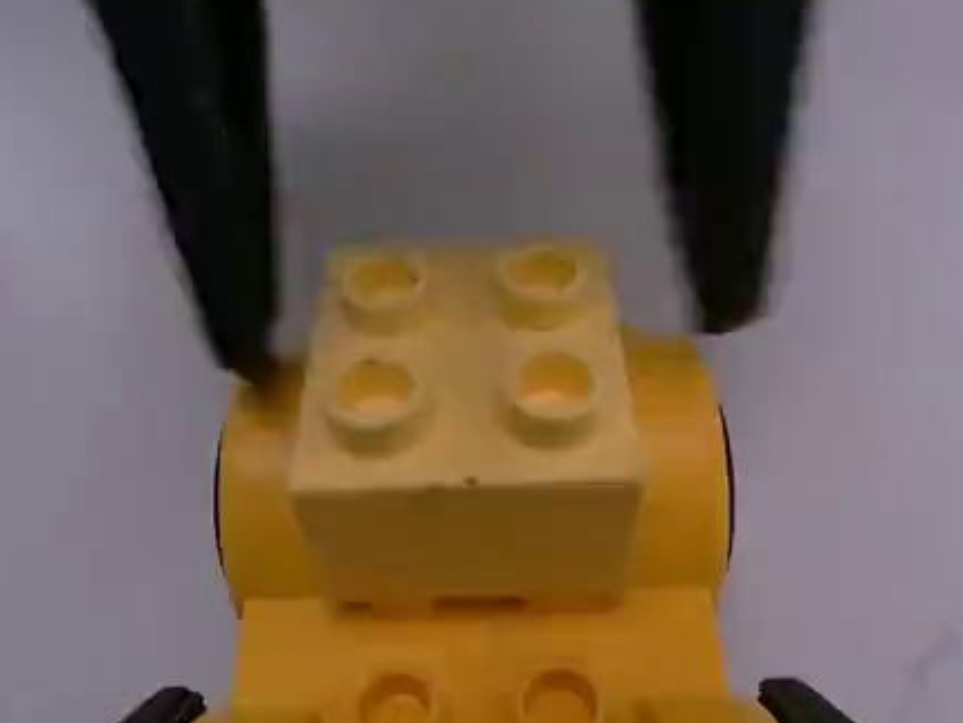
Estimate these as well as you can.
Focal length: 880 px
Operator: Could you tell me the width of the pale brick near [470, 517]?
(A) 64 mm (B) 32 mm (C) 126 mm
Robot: B
